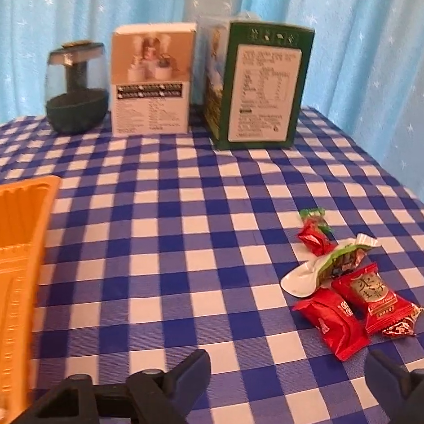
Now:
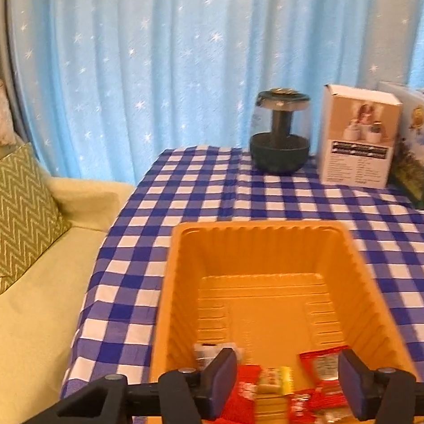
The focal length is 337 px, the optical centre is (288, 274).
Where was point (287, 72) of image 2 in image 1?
[112, 24]
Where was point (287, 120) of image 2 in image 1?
[81, 73]
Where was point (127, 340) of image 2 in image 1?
out of view
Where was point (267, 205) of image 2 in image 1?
[38, 170]
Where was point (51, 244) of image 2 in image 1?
out of view
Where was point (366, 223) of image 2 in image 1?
[134, 173]
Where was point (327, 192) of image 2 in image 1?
[112, 145]
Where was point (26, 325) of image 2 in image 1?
out of view
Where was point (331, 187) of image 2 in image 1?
[121, 138]
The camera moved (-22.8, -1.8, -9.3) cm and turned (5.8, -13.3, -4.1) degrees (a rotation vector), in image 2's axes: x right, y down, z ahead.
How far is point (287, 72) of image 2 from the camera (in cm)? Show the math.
Match in image 1: (112, 24)
Lens distortion: too large to triangulate
Depth by eye ≈ 77.4 cm
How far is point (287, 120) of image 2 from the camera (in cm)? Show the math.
Match in image 1: (81, 73)
Lens distortion: too large to triangulate
Depth by eye ≈ 62.0 cm
